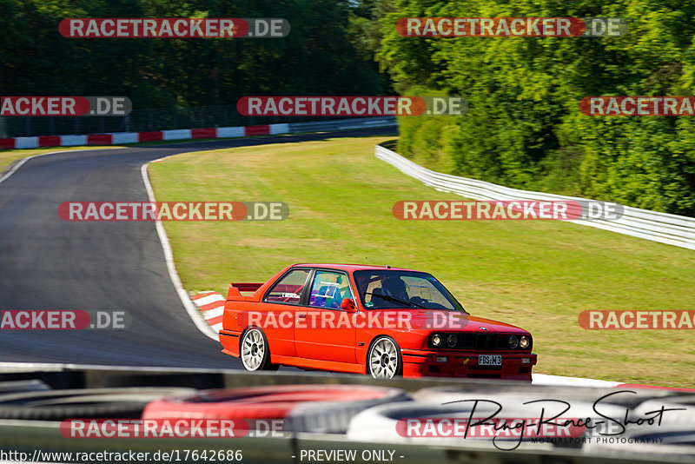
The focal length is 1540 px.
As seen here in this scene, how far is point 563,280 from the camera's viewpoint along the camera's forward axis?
33.9m

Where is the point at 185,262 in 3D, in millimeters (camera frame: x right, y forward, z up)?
(-3844, 36625, -732)

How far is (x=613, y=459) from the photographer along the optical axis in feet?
23.6

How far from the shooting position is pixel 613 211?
148ft

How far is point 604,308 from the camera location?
28.8 m

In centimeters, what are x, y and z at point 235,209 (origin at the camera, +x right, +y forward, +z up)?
(-383, 5300, 76)

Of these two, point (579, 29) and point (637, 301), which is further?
point (579, 29)

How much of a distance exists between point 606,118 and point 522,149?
1226 centimetres

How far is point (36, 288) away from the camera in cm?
2936

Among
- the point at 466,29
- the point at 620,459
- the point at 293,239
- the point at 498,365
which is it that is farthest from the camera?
the point at 466,29

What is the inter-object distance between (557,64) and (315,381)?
39.4m

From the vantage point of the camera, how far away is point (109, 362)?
19.3 m

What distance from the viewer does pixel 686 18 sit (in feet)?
134

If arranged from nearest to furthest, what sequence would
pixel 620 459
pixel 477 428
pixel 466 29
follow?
pixel 620 459 → pixel 477 428 → pixel 466 29

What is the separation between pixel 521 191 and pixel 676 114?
349 inches

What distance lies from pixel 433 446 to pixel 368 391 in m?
3.19

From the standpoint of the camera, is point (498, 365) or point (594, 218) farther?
point (594, 218)

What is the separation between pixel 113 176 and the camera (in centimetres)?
6206

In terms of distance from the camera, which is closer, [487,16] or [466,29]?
[487,16]

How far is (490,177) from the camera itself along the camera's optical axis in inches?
2549

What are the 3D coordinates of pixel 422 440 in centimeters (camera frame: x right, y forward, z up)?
(38, 785, -106)

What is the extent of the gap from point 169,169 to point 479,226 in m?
24.8

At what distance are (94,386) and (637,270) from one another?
25744 mm
